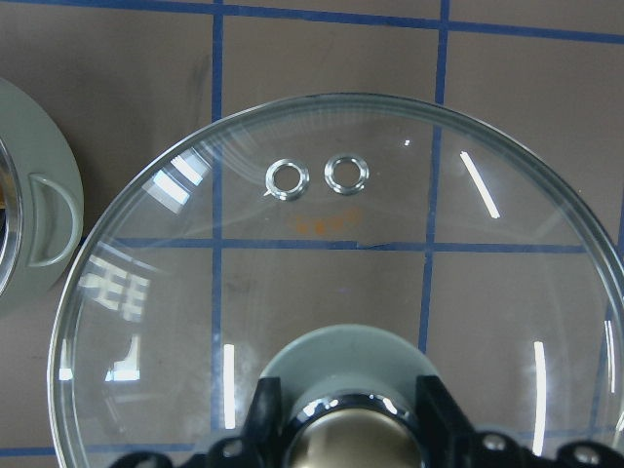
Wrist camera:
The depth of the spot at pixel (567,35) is 19.4 in.
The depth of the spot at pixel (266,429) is 4.8 in.
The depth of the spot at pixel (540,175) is 7.2 in.
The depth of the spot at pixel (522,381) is 18.4 in.
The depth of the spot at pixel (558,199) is 7.2 in.
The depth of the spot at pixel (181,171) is 7.5 in.
